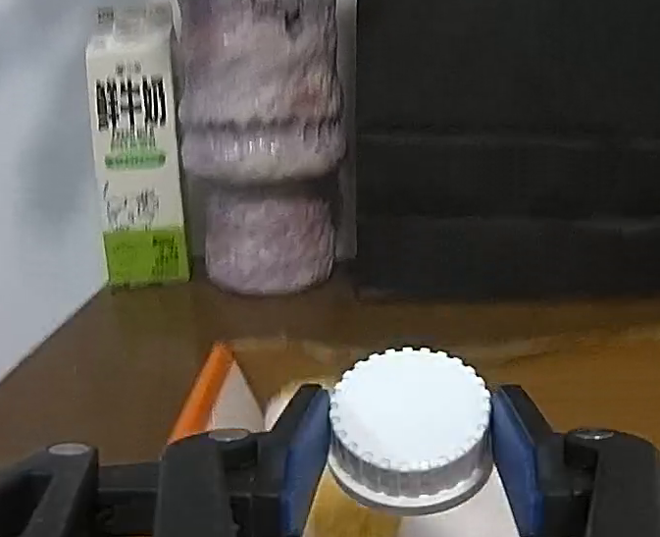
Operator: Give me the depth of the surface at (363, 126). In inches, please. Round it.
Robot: 21 in
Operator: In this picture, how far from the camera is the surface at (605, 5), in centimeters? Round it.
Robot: 48 cm
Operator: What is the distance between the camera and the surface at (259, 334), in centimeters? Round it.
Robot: 53 cm
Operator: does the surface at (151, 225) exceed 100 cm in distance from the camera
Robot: No
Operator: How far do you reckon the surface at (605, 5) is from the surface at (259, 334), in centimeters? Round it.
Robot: 35 cm
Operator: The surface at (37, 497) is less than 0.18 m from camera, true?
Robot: Yes
